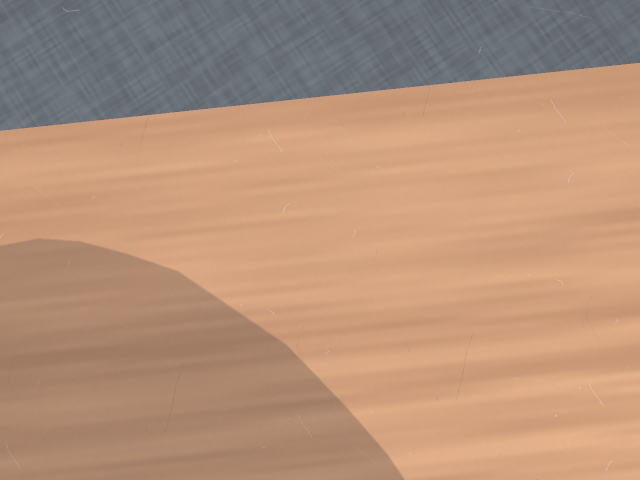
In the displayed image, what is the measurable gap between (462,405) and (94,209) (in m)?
0.08

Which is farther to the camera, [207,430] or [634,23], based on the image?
[634,23]

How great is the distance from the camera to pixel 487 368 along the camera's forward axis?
285 millimetres

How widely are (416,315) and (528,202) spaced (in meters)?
0.03

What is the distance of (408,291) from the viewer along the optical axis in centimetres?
28.7

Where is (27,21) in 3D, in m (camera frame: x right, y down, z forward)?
(-0.119, -0.089, 0.635)

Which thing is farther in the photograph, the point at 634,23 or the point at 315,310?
the point at 634,23

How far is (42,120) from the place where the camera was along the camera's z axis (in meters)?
0.63

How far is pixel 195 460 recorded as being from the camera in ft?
0.93

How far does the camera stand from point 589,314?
286mm

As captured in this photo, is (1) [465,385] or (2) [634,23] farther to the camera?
(2) [634,23]

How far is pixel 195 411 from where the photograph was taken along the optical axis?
0.28m

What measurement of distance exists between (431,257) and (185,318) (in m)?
0.05

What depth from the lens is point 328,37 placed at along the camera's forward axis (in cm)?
63.3

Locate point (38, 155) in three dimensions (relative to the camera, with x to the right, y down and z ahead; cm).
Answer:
(-5.3, -1.6, 29.2)

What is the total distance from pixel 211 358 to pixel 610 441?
74 mm

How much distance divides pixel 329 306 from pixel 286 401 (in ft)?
0.06

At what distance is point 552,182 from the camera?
0.951 ft

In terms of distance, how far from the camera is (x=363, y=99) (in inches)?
11.53

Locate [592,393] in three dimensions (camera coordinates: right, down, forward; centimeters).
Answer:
(5.0, 2.8, 28.4)

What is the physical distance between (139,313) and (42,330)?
1.8cm
